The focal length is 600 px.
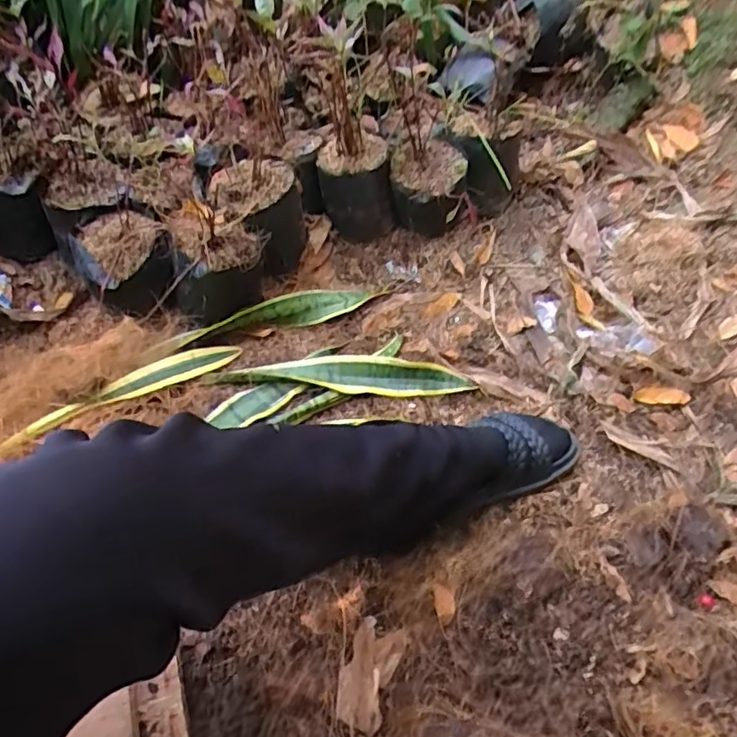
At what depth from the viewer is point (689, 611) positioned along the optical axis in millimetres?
558

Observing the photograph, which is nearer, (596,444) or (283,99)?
(596,444)

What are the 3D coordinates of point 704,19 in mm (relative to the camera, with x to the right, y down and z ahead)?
(535, -557, 952)

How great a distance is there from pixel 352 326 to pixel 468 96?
1.369 ft

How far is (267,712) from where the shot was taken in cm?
52.3

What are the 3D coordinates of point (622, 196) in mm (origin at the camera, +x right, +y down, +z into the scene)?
(382, -259, 897)

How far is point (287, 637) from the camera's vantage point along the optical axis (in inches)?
22.14

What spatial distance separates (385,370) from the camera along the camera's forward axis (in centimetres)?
73.9

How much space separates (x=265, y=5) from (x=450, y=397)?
60.0cm

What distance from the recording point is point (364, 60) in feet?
2.899

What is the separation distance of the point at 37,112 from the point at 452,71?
0.598 m

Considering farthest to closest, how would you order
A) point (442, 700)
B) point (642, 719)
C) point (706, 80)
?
1. point (706, 80)
2. point (442, 700)
3. point (642, 719)

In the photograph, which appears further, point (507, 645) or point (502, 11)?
point (502, 11)

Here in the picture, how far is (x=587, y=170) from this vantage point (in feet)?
2.983

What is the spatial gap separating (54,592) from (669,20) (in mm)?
1149

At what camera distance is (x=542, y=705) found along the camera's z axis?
51.4cm

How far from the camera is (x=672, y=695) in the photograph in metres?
0.475

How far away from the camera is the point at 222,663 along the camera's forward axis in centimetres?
54.6

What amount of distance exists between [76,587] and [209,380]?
0.444 meters

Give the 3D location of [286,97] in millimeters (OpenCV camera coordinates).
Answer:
(-122, -402, 885)

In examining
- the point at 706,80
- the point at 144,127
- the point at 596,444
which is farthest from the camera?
the point at 706,80

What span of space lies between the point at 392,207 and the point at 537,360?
0.299m

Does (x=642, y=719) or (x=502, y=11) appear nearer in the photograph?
(x=642, y=719)
